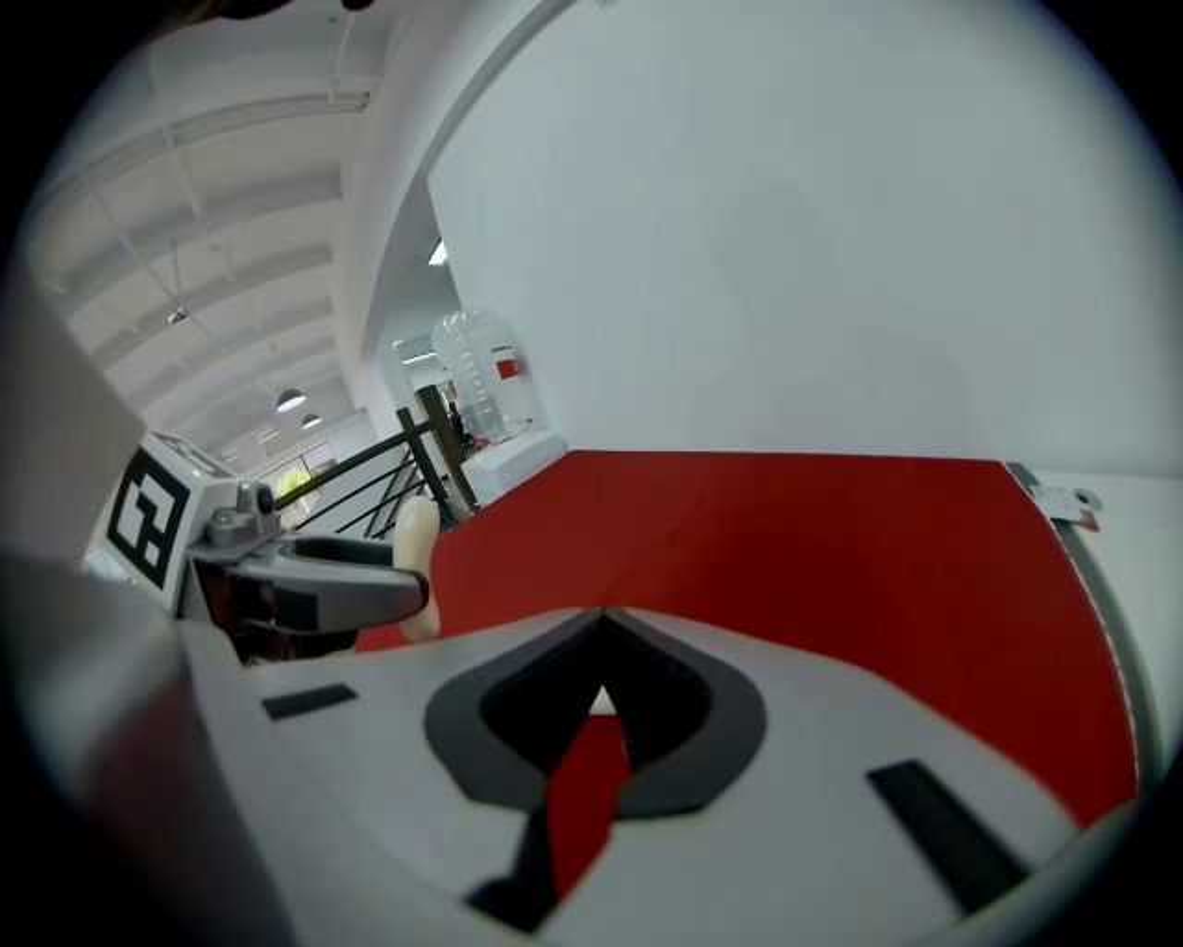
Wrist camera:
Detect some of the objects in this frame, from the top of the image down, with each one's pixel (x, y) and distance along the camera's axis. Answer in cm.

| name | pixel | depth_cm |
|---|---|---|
| clear plastic water jug | [463, 341] | 80.1 |
| white box | [496, 470] | 83.4 |

